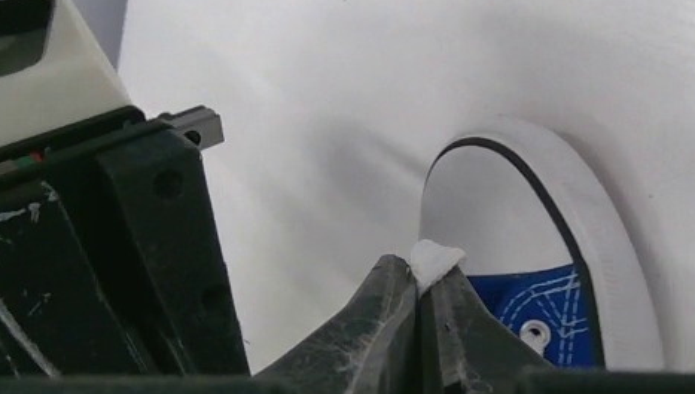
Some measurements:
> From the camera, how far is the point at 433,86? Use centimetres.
Approximately 28.6 cm.
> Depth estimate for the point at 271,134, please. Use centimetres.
40.3 cm, roughly.
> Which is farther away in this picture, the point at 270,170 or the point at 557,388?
The point at 270,170 is further away.
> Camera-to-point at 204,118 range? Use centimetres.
Depth: 18.4 cm.
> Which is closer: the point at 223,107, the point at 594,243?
That's the point at 594,243.
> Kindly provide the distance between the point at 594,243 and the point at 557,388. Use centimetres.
Just about 17.0 cm.
